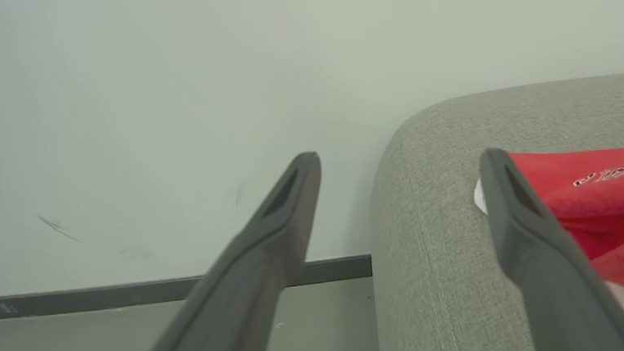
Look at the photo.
Query: I need to know: is point (x=105, y=198) nearer the camera than point (x=101, y=302) is?
Result: Yes.
Query: Estimate how far point (x=498, y=345) lies from point (x=462, y=26) in the physical scene. Give it in millimeters. Digits only.
Result: 322
Query: Tell me: point (x=462, y=26) or point (x=498, y=345), which is nearer the camera?
Result: point (x=498, y=345)
Query: What's the distance to point (x=352, y=37) from the camera position? Give it in millimeters. Digits only.
Result: 409
Query: camera to point (x=544, y=125) distance pls
Give it in millimeters. Digits only.
Result: 281
